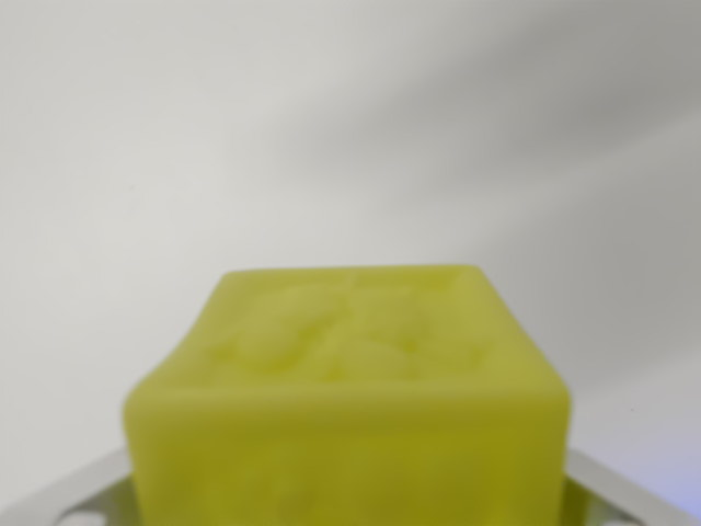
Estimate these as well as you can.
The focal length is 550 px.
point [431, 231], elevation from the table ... 0 millimetres
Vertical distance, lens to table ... 350 millimetres
